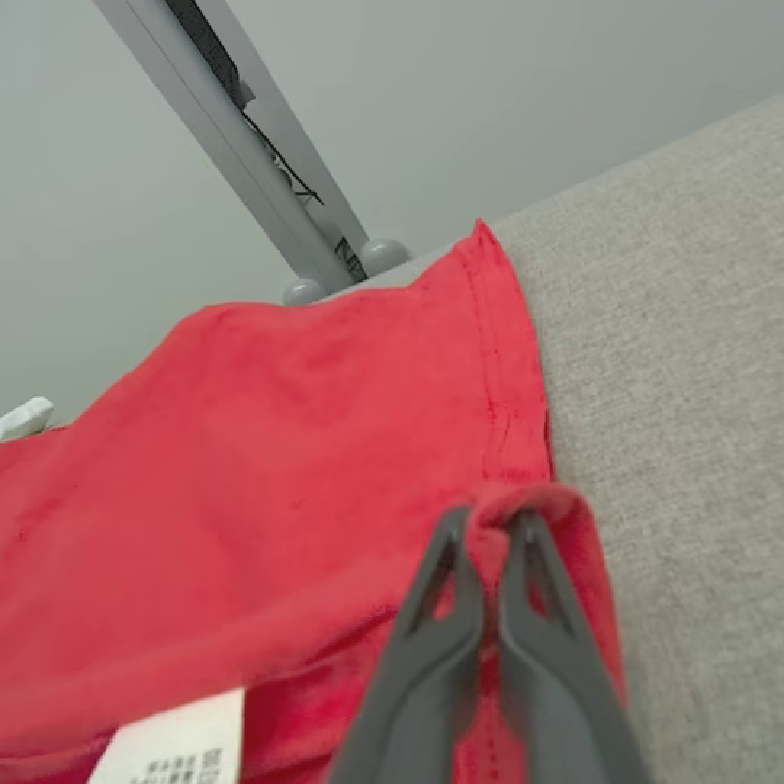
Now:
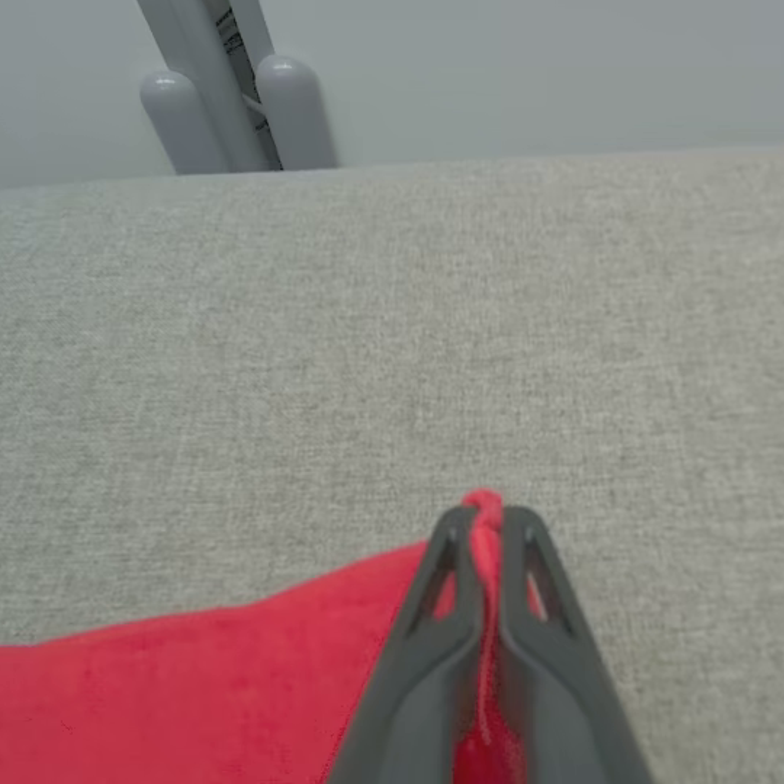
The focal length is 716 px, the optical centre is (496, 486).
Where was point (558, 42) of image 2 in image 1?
[576, 152]
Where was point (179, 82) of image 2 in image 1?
[308, 284]
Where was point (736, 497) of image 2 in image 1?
[735, 285]
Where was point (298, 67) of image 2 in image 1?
[390, 244]
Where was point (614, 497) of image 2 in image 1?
[647, 316]
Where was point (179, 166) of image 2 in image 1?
hidden
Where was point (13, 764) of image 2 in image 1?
[286, 571]
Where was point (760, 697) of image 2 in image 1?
[778, 377]
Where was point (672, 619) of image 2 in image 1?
[703, 361]
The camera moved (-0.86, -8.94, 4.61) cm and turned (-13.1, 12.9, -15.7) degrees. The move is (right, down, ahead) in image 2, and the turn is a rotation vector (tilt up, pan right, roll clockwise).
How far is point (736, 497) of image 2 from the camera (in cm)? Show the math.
Match in image 1: (735, 285)
Lens distortion: small
With the camera's turn undone = (735, 285) rotated by (13.1, -12.9, 15.7) degrees = (648, 168)
Disparity in y = 168 - 497 = -329 px
Pixels from centre = 168 - 486 = -318 px
Depth = (focal length * move down - pixels from centre * move ahead) / disparity = (716 * (-8.94) - (-318) * 4.61) / (-329) = (-6401.04 - (-1465.98)) / (-329) = -4935.06 / (-329) = 15.0 cm
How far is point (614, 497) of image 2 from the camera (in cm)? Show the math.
Match in image 1: (647, 316)
Lens distortion: small
With the camera's turn undone = (647, 316) rotated by (13.1, -12.9, 15.7) degrees = (555, 169)
Disparity in y = 169 - 497 = -328 px
Pixels from centre = 169 - 486 = -317 px
Depth = (focal length * move down - pixels from centre * move ahead) / disparity = (716 * (-8.94) - (-317) * 4.61) / (-328) = (-6401.04 - (-1461.37)) / (-328) = -4939.67 / (-328) = 15.1 cm
